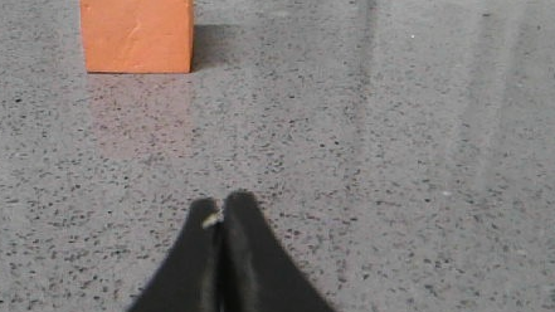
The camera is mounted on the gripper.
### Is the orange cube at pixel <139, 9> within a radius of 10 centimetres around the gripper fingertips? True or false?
False.

